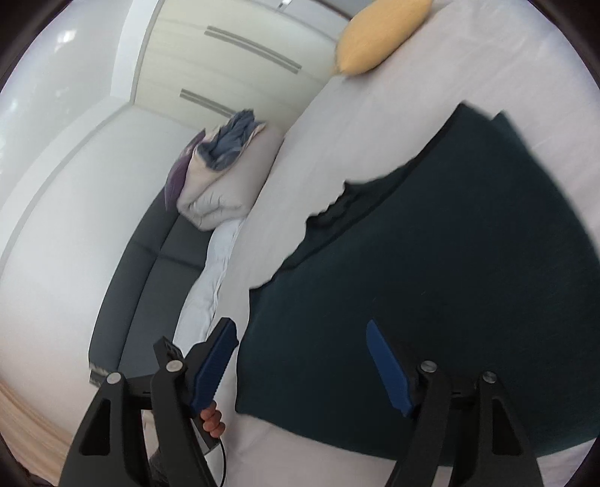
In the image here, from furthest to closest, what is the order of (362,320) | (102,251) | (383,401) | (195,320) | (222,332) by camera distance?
1. (102,251)
2. (195,320)
3. (362,320)
4. (383,401)
5. (222,332)

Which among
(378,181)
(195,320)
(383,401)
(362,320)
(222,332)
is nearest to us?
(222,332)

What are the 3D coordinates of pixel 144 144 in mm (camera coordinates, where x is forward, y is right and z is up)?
(1648, -1490, 1101)

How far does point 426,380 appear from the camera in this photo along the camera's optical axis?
2.59 inches

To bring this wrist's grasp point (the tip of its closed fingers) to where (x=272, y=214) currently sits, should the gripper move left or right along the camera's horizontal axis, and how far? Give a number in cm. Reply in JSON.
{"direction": "left", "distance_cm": 8.7}

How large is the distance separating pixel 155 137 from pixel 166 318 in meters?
1.77

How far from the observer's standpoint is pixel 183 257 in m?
1.38

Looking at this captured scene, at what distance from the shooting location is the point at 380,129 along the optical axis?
32.2 centimetres

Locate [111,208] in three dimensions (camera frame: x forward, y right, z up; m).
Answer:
(1.348, -1.482, 0.403)

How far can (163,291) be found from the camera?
1.25 m

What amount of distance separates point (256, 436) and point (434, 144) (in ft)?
1.42

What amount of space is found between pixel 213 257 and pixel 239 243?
0.28 m

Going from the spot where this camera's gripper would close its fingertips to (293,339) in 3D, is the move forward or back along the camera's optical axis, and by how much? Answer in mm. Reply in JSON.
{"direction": "forward", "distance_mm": 145}

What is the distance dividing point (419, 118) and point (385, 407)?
32.8 cm

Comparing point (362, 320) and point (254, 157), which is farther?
point (254, 157)

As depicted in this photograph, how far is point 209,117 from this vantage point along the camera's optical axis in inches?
73.65

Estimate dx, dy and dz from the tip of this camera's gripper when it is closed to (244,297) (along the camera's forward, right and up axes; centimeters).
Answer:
(48.9, -15.4, -6.5)

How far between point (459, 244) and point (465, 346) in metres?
0.07

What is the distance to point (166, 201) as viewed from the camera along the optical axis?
3.931 ft

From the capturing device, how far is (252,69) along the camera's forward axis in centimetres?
143.1

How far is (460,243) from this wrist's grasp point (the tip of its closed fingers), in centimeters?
12.0

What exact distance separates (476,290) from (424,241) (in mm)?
63

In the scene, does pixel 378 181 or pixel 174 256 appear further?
pixel 174 256

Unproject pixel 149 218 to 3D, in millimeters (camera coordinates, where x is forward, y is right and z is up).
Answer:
(1326, -1026, 282)

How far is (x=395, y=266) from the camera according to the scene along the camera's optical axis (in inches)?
7.21

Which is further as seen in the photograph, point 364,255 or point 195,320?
point 195,320

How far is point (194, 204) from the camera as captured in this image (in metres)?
1.24
